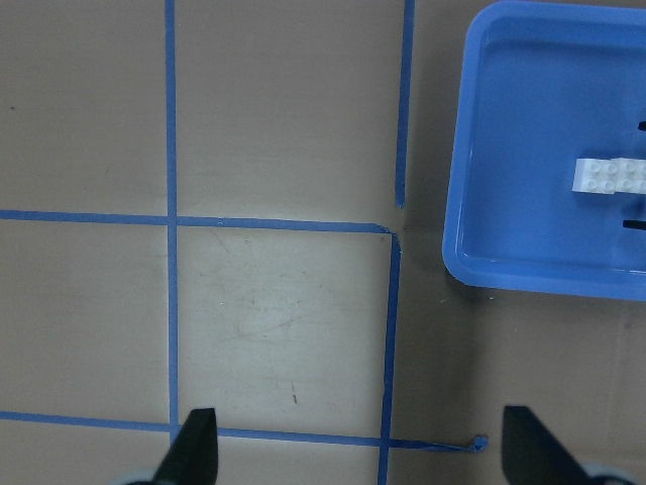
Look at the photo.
Operator: camera to the blocks @ (x=611, y=176) distance pls
Reply in plain English.
Robot: The image puts the blocks @ (x=611, y=176) at a depth of 0.451 meters.
Operator: Quick one: depth of the point at (x=559, y=416)? Reply in plain English.
Robot: The camera sees the point at (x=559, y=416) at a depth of 0.508 meters.
Operator: Depth estimate for the tray @ (x=526, y=152), please. Reply in plain English.
Robot: The depth at the tray @ (x=526, y=152) is 0.472 meters.
